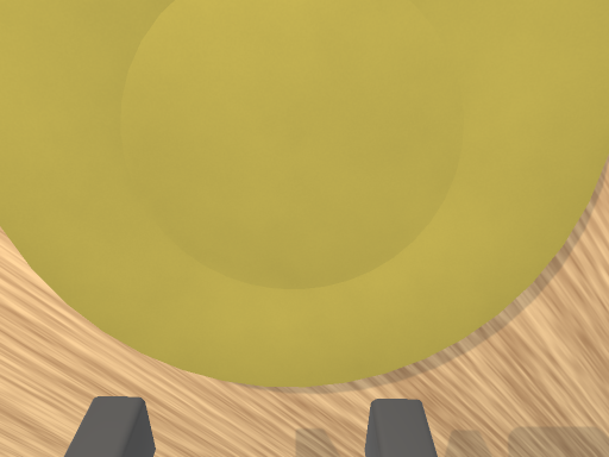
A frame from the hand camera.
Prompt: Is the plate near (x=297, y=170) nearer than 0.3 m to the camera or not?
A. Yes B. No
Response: A

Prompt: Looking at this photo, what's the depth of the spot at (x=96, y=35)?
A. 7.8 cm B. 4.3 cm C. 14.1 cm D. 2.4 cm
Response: C

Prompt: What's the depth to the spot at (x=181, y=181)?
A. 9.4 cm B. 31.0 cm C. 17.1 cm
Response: C

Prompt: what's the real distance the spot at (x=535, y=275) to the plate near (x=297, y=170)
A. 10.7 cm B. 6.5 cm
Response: A

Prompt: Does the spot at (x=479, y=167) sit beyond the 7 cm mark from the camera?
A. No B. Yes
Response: B

